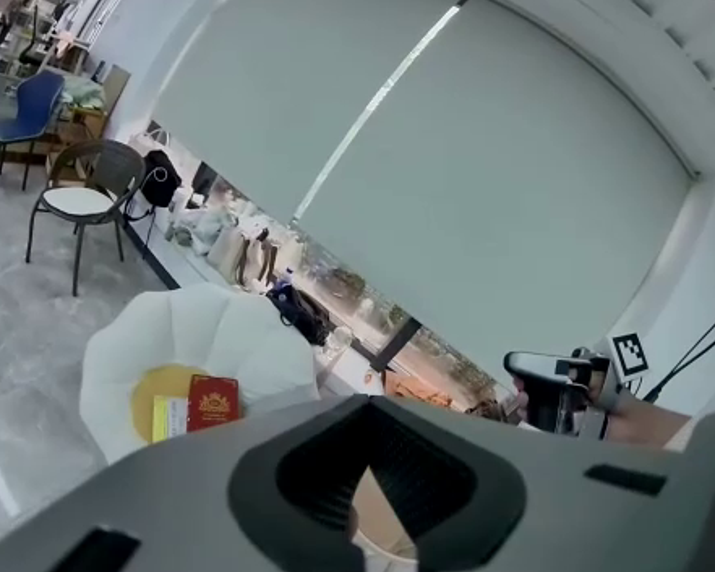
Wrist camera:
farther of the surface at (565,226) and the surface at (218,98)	surface at (218,98)
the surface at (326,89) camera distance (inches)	43.3
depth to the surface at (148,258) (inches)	53.7
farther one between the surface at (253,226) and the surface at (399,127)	surface at (253,226)
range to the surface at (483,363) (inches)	46.2
